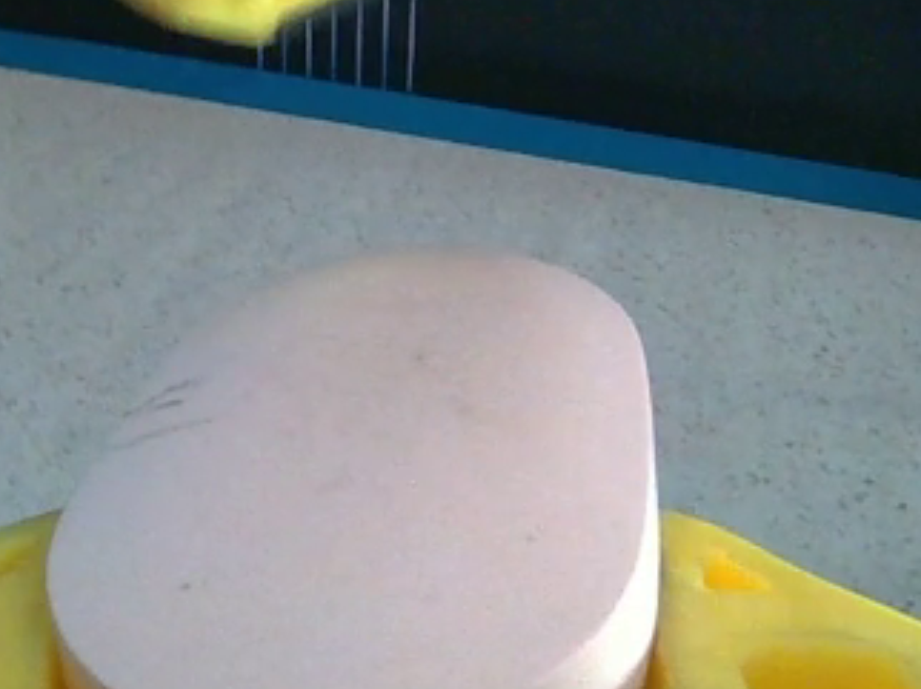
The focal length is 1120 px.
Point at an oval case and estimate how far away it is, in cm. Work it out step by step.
Pixel: (350, 556)
Edge pixels: (50, 561), (659, 561)
Size in pixels = 659 - 50 = 609 px
Actual size ≈ 3.7 cm
Depth = focal length × actual size / size in pixels = 1120 × 3.7 / 609 = 6.8 cm
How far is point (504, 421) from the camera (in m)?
0.07
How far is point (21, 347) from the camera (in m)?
0.52
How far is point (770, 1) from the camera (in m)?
0.65
